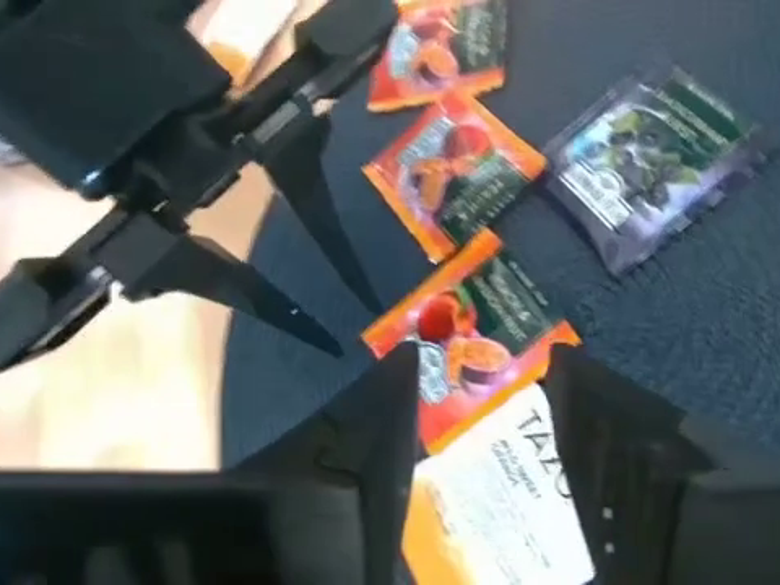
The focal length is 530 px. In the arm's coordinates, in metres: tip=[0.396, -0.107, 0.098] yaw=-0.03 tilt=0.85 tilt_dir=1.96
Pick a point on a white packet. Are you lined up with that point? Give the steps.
White packet: pixel (496, 486)
Spot straight below the gripper: (575, 438)
Gap right in the picture ≈ -0.032 m
Gap up in the picture ≈ -0.016 m
Picture right, in the arm's axes = (cos(yaw), sin(yaw)) = (cos(-0.03), sin(-0.03)) = (1.000, -0.030)
Picture up, in the arm's axes = (-sin(yaw), cos(yaw)) = (0.030, 1.000)
Move = gap right × picture right + gap up × picture up = -0.032 × (1.000, -0.030) + (-0.016) × (0.030, 1.000) = (-0.032, -0.015) m
Target = tip + move = (0.396, -0.107) + (-0.032, -0.015) = (0.364, -0.122) m
Distance to move = √((-0.032)² + (-0.015)²) = 0.035 m
Lined up (within 0.02 m)? 0.035 ≥ 0.02, so no
